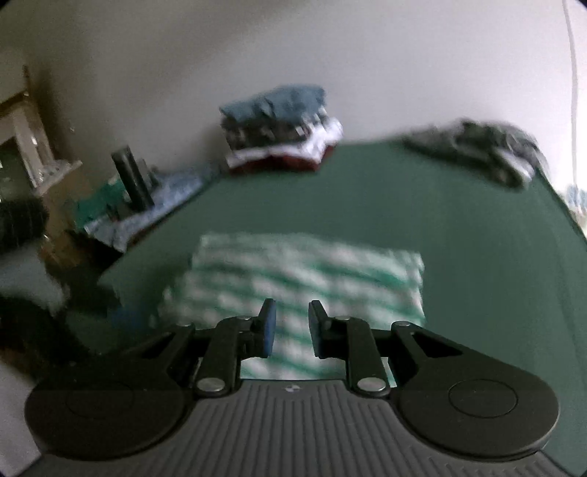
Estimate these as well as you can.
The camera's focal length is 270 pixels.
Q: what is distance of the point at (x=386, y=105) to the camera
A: Roughly 25.4 inches from the viewpoint.
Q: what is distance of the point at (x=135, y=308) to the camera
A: Roughly 13.7 inches from the viewpoint.
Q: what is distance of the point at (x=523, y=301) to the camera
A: Roughly 8.0 inches from the viewpoint.
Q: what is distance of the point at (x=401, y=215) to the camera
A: Roughly 15.1 inches from the viewpoint.
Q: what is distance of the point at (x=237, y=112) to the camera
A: Roughly 23.0 inches from the viewpoint.
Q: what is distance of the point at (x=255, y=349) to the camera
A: Roughly 3.6 inches from the viewpoint.
